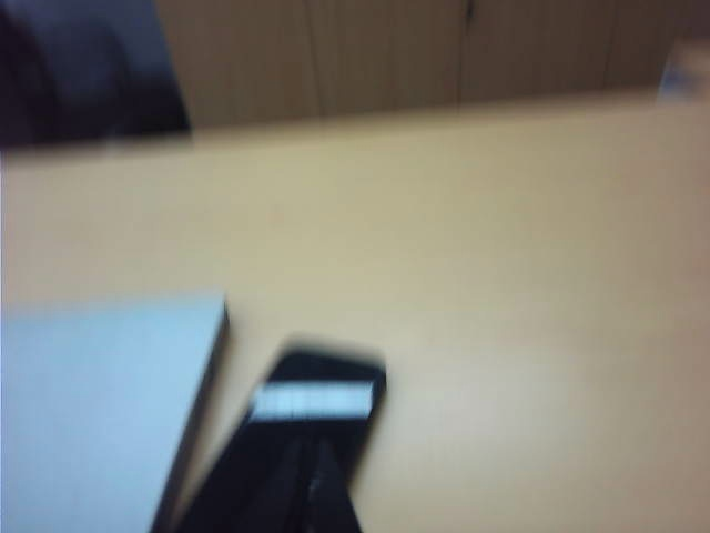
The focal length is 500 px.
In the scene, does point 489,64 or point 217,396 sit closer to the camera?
point 217,396

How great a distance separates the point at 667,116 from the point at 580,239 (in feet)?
1.117

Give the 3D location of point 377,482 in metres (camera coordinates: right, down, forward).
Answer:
(0.010, 0.126, 0.293)

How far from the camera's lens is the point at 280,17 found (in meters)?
1.717

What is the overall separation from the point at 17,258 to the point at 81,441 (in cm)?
32.7

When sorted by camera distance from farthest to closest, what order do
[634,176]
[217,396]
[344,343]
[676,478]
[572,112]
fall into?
1. [572,112]
2. [634,176]
3. [344,343]
4. [217,396]
5. [676,478]

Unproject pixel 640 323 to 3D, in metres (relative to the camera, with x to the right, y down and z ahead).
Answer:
(0.206, 0.043, 0.375)

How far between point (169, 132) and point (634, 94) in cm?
173.3

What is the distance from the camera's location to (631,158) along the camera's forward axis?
58.8cm

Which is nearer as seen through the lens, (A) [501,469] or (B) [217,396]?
(A) [501,469]

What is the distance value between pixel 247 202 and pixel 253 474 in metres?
0.369

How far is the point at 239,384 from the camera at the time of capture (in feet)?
1.198

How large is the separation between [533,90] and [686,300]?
5.380 feet

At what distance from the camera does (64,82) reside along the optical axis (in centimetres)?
226.2

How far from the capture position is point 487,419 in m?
0.321

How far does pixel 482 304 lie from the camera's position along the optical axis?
408 mm

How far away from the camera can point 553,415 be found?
0.318 meters

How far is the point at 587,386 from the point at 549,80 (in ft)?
5.733

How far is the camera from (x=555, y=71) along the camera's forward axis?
180.5 centimetres

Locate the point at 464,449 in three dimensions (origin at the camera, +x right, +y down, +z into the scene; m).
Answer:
(0.062, 0.111, 0.305)

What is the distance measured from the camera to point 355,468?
0.301 metres

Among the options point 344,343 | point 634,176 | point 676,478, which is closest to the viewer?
point 676,478
